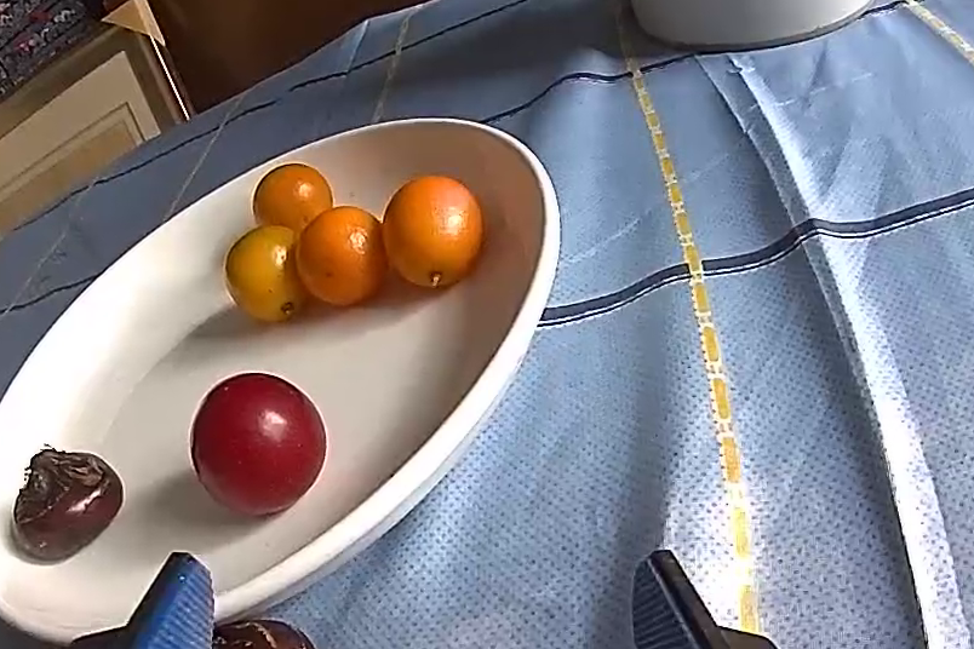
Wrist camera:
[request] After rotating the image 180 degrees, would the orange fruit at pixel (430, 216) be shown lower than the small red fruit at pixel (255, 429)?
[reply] Yes
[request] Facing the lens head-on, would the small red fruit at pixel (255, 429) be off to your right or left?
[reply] Right
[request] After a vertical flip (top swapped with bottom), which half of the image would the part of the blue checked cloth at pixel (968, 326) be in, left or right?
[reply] Right
